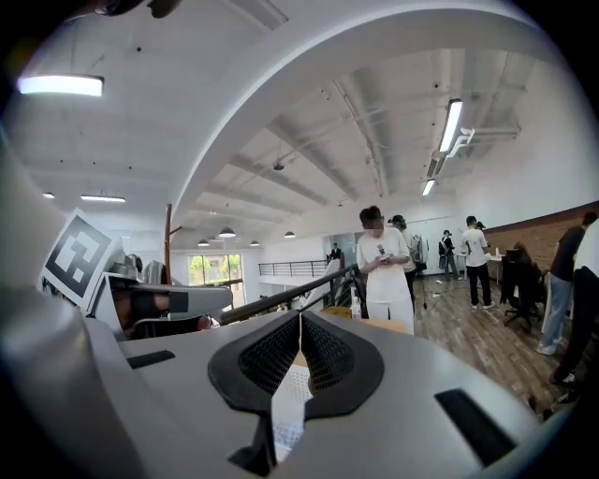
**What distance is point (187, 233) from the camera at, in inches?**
204.8

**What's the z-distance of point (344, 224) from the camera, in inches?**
235.6

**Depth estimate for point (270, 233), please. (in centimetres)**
706.6

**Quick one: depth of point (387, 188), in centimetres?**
448.7

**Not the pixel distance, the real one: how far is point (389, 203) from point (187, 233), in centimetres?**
865.4

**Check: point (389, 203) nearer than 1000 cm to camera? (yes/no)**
Yes.

